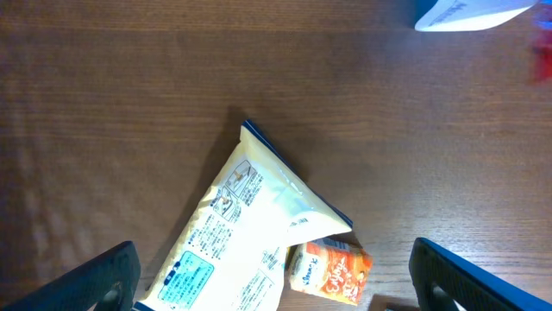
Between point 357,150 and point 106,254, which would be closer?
point 106,254

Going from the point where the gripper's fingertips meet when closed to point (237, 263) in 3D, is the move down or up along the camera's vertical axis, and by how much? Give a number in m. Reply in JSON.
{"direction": "down", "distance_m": 0.071}

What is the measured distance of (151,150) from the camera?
0.904 ft

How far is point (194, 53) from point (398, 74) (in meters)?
0.20

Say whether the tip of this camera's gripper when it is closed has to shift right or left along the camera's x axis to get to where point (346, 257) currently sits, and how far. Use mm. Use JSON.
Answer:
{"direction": "right", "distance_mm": 71}

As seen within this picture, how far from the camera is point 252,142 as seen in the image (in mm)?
252

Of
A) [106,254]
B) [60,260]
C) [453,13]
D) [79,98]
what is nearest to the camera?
[106,254]

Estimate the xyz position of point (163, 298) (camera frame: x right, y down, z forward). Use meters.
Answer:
(-0.113, 0.141, 0.276)

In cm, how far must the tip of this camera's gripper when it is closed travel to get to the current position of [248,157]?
16.0

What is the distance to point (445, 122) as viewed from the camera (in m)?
0.29

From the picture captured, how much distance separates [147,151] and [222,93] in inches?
3.66

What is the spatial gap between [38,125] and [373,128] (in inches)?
12.91

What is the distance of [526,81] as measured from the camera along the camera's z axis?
0.29 metres

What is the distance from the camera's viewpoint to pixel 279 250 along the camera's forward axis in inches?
9.39

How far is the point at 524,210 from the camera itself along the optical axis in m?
0.32

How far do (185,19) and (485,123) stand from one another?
32.4cm

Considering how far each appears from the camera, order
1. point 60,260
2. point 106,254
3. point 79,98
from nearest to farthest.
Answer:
1. point 106,254
2. point 79,98
3. point 60,260

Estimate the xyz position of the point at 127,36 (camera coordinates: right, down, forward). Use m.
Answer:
(-0.140, -0.111, 0.259)

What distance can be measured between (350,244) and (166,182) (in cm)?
20.5

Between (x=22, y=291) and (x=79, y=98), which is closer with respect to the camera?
(x=79, y=98)

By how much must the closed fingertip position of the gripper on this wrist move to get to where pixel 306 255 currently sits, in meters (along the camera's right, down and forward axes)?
(0.030, 0.063, 0.178)

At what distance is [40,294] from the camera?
2.43 inches

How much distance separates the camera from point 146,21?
259 millimetres

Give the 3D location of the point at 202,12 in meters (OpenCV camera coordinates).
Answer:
(-0.070, -0.135, 0.261)

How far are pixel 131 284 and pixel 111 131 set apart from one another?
22.1cm

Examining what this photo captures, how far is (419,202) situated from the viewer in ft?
1.00

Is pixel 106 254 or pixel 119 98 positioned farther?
pixel 119 98
